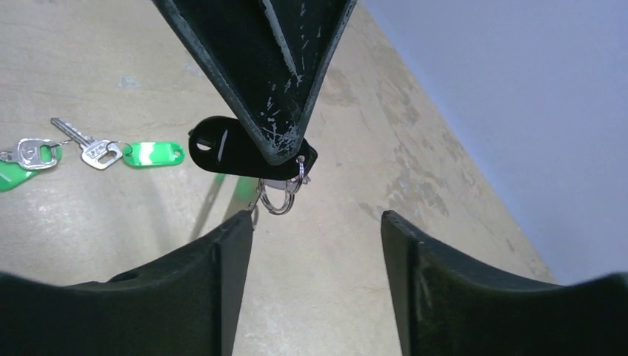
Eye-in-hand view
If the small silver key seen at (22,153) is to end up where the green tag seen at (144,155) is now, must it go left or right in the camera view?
right
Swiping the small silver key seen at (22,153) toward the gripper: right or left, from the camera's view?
right
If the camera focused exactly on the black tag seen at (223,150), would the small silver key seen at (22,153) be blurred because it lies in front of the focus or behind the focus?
behind the focus
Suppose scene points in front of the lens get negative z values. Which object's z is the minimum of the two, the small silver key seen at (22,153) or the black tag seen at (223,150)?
the small silver key
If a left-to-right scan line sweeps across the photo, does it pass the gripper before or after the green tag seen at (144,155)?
after
